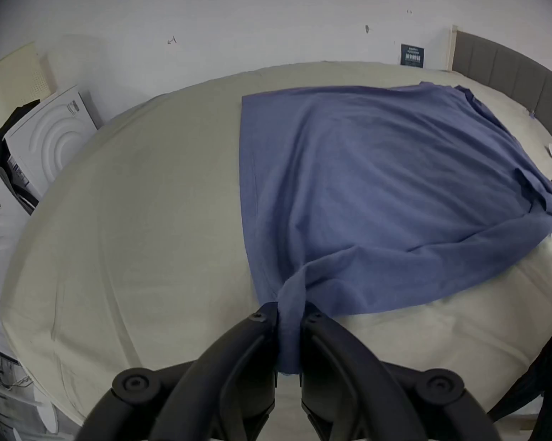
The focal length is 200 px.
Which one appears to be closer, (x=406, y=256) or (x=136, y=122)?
(x=406, y=256)

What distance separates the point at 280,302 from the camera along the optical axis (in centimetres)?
11.0

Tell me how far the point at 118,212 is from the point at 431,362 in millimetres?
386

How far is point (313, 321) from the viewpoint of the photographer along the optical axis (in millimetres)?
84

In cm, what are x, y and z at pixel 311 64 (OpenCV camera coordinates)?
(14.1, -66.2, 68.0)

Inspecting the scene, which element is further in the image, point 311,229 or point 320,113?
point 320,113

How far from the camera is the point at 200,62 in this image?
0.757 m

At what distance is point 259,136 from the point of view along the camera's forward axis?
0.935 feet

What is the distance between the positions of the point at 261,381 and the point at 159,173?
30.5 cm

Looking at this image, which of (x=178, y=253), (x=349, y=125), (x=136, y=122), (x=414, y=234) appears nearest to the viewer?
(x=414, y=234)

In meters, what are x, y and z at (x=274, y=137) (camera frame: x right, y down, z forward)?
(-0.004, -0.121, 0.278)

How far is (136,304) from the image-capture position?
15.2cm

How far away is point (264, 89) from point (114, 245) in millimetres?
491

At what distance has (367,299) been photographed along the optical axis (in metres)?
0.130

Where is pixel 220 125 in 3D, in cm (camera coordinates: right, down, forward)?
(-10.7, -17.8, 34.4)

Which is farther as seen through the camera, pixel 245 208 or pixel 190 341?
pixel 245 208

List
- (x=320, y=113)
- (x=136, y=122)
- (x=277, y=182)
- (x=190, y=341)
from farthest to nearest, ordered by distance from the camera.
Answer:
1. (x=136, y=122)
2. (x=320, y=113)
3. (x=277, y=182)
4. (x=190, y=341)

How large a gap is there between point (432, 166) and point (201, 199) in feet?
0.942

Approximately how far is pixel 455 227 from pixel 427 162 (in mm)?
99

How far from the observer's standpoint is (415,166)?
20.0 cm

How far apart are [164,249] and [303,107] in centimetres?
31.5

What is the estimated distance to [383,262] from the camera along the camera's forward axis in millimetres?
138

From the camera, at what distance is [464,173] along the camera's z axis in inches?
7.31
